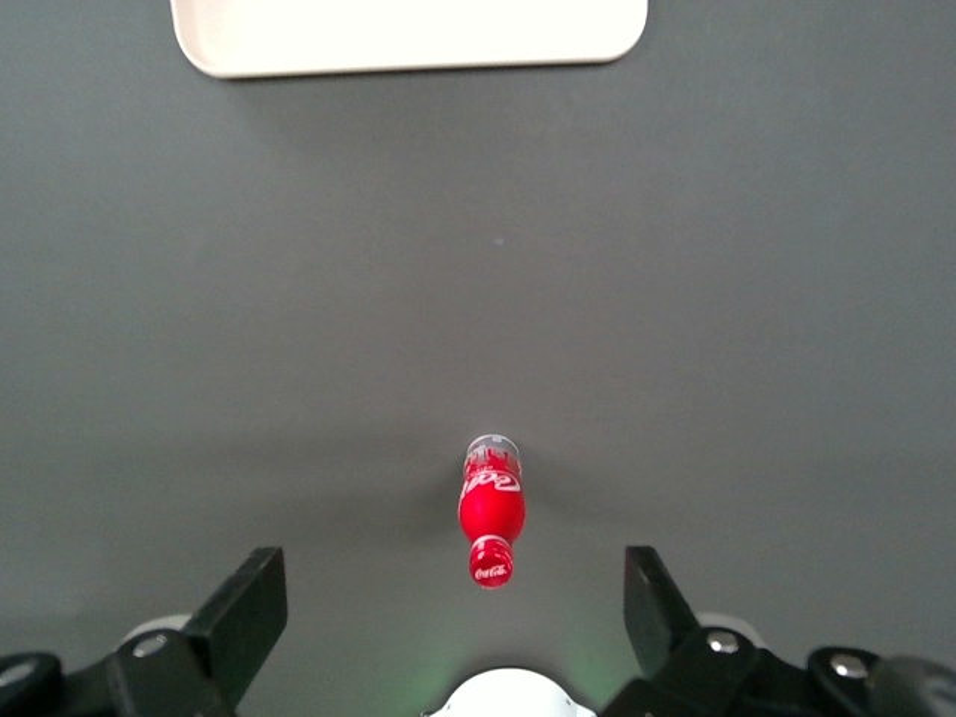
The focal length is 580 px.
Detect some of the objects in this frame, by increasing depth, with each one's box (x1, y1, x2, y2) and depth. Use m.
1. red coca-cola bottle: [459, 435, 526, 589], 0.426 m
2. white tray: [170, 0, 647, 78], 0.468 m

